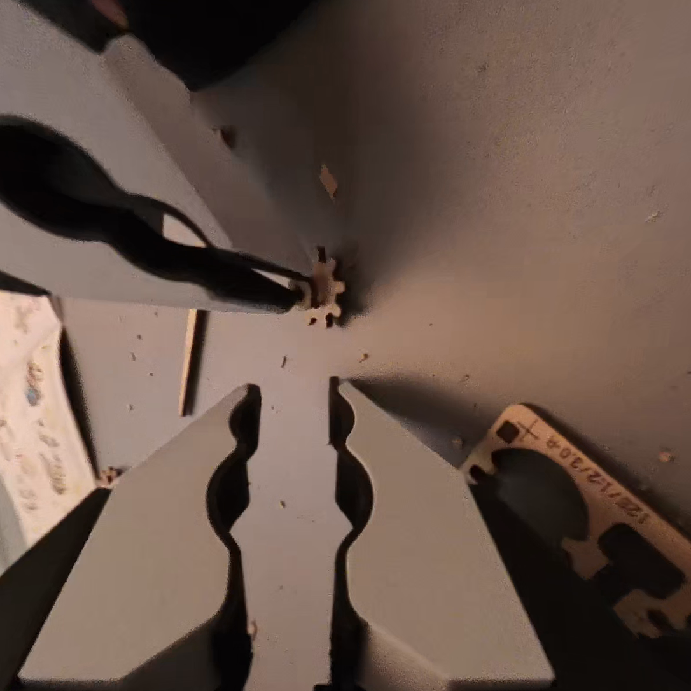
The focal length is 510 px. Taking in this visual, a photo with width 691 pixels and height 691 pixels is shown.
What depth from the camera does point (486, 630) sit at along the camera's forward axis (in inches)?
2.58

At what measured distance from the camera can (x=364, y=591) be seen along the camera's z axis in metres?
0.070

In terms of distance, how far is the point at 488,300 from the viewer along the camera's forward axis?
0.128 meters

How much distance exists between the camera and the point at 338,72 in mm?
155

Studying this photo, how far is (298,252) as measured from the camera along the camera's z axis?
140mm

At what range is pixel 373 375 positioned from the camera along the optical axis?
0.487 ft

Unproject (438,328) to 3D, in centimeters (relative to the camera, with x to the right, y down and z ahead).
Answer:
(2.3, -0.3, 13.6)

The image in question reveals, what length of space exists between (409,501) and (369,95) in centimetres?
10.9

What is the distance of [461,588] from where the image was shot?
0.072 m

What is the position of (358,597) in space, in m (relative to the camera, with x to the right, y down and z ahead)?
(0.002, 0.036, 0.069)

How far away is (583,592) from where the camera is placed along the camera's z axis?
0.239 feet

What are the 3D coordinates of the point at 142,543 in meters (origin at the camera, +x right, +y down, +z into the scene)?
(-0.033, 0.032, 0.076)

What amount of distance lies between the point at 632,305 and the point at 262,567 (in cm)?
14.4

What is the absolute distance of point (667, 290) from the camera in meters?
0.106

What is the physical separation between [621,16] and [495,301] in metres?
0.054
